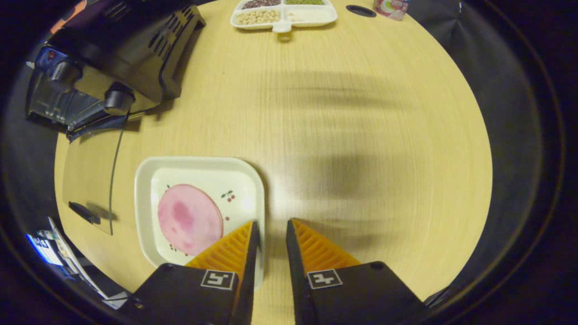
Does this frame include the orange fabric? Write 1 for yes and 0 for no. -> 0
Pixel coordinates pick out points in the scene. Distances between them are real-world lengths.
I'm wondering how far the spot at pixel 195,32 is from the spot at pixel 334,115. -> 27.5 centimetres
